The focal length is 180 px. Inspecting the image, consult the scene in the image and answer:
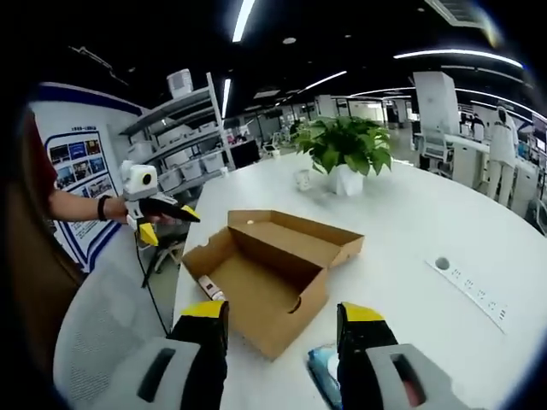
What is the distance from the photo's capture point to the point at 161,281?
159.7 cm

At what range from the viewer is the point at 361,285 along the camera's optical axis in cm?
31.3

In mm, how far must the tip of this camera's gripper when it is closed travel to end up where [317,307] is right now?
178

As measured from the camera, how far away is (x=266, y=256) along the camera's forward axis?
38.2cm

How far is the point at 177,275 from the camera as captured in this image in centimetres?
166.0

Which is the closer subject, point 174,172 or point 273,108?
point 174,172

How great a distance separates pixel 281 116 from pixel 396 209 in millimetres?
6382

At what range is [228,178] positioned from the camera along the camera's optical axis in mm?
1393

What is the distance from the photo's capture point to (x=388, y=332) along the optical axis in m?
0.064

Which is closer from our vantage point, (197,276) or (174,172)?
(197,276)

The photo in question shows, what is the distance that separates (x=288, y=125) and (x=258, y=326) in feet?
21.605

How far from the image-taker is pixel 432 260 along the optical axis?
297 millimetres

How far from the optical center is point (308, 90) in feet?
16.766

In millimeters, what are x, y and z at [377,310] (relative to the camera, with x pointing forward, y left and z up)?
(255, -164, -157)

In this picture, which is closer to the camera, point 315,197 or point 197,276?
point 197,276

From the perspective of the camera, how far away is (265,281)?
14.91 inches

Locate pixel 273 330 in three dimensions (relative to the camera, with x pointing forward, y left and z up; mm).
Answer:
(198, 12, -140)

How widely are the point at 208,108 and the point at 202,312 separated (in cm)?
338.7

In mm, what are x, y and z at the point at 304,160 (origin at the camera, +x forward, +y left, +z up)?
(1346, -169, 469)

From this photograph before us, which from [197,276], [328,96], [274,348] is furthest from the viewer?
[328,96]

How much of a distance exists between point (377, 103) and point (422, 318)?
6.687 metres

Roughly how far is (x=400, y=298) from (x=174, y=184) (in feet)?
8.119

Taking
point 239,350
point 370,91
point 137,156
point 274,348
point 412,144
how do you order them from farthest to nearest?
point 370,91 → point 412,144 → point 137,156 → point 239,350 → point 274,348

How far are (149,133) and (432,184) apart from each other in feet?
13.606

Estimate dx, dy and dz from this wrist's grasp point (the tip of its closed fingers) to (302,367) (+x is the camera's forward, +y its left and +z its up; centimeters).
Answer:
(7.6, -1.9, -16.5)

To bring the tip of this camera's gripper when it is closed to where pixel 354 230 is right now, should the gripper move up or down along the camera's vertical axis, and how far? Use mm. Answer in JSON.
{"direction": "up", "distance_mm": 29}

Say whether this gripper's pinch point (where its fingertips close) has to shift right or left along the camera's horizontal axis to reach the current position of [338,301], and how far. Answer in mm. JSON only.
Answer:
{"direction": "right", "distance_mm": 91}
